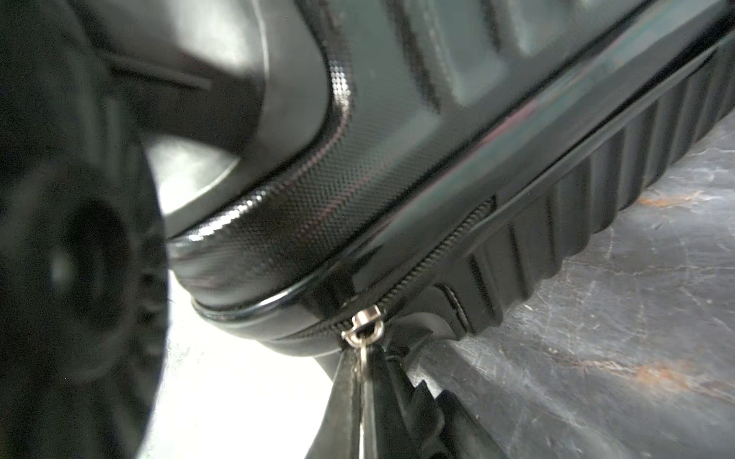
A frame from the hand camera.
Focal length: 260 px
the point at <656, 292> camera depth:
5.2 inches.
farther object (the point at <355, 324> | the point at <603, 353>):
The point at <603, 353>.
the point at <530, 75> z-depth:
2.8 inches.
